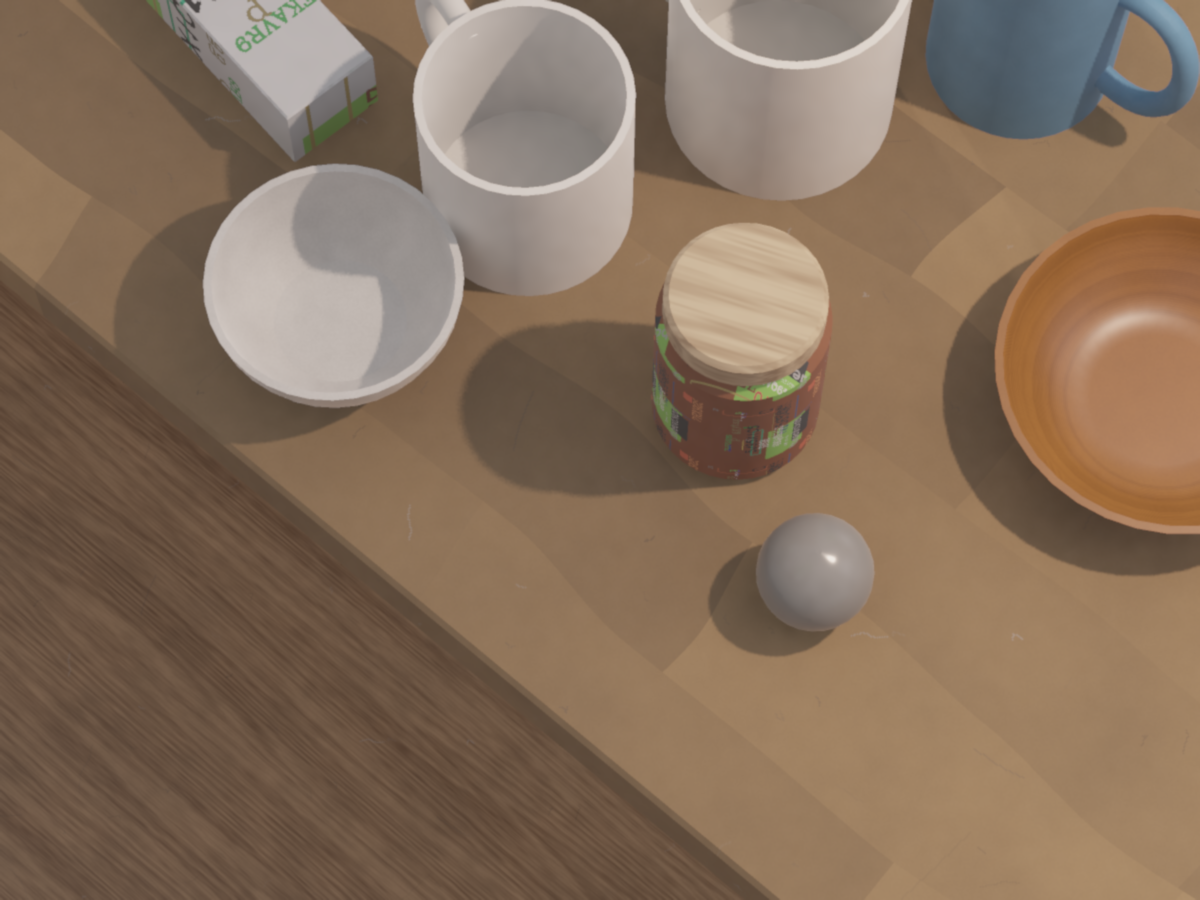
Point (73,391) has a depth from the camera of 2.18 metres.
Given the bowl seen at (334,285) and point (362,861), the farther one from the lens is point (362,861).
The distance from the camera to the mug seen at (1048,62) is 1.27 metres.
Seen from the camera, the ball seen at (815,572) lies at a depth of 1.21 metres.
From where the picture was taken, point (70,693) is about 2.10 metres away.
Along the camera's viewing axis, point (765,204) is 1.31 metres out.
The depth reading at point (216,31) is 1.30 metres.
